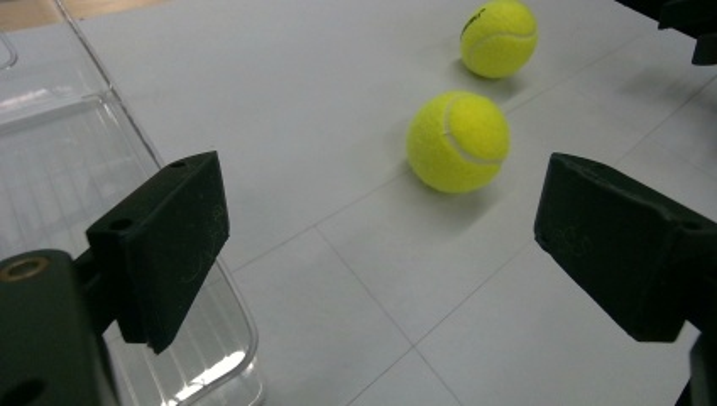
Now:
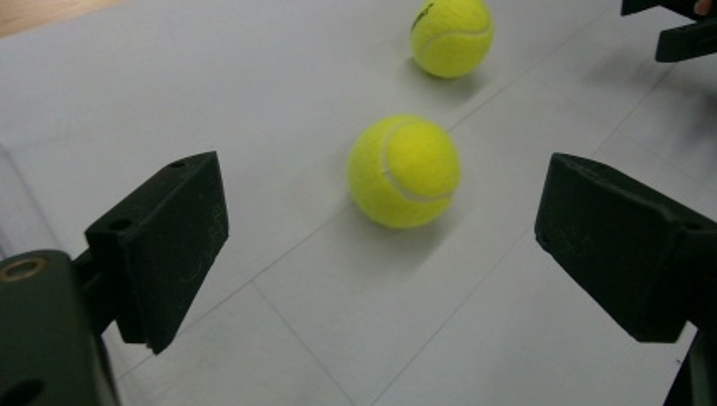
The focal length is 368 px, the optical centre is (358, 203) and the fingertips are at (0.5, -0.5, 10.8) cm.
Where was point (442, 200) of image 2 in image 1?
[493, 165]
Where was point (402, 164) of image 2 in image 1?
[461, 127]
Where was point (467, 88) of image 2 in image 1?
[509, 89]
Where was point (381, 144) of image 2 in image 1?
[443, 110]
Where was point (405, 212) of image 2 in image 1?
[460, 171]
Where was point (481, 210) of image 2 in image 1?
[521, 190]
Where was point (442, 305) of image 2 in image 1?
[486, 263]
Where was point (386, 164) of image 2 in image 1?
[447, 127]
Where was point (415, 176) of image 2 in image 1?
[473, 138]
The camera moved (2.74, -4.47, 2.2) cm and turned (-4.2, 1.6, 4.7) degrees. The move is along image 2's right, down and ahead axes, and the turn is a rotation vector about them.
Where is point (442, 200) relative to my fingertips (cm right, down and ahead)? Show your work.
In image 1: (493, 165)
Lens distortion: small
Corrected for the turn = (493, 165) rotated by (4.2, -1.6, -4.7) degrees = (478, 127)
Parallax in y = 127 − 200 = -73 px
Pixels from centre = 127 − 203 = -76 px
Depth = (focal length × move down − pixels from centre × move ahead) ÷ parallax = (368 × (-4.47) − (-76) × 2.2) ÷ (-73) = (-1644.96 − (-167.2)) ÷ (-73) = -1477.76 ÷ (-73) = 20.2 cm
Right of the camera = (x − centre x) × depth ÷ focal length = (442 − 358) × 20.2 ÷ 368 = 4.6 cm
Down from the camera = (y − centre y) × depth ÷ focal length = (200 − 203) × 20.2 ÷ 368 = -0.2 cm
Offset = (right, down, depth) − fingertips = (4.6, -0.2, 20.2) − (0.5, -0.5, 10.8) = (4.1, 0.3, 9.4) cm
Would the fingertips close on that exact spot? no
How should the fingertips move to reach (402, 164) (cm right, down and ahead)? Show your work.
In image 1: (461, 127)
Lens distortion: small
Corrected for the turn = (461, 127) rotated by (4.2, -1.6, -4.7) degrees = (444, 91)
Parallax in y = 91 − 164 = -73 px
Pixels from centre = 91 − 203 = -112 px
Depth = (focal length × move down − pixels from centre × move ahead) ÷ parallax = (368 × (-4.47) − (-112) × 2.2) ÷ (-73) = (-1644.96 − (-246.4)) ÷ (-73) = -1398.56 ÷ (-73) = 19.2 cm
Right of the camera = (x − centre x) × depth ÷ focal length = (402 − 358) × 19.2 ÷ 368 = 2.3 cm
Down from the camera = (y − centre y) × depth ÷ focal length = (164 − 203) × 19.2 ÷ 368 = -2.0 cm
Offset = (right, down, depth) − fingertips = (2.3, -2.0, 19.2) − (0.5, -0.5, 10.8) = (1.8, -1.5, 8.4) cm
Would the fingertips close on that exact spot? no
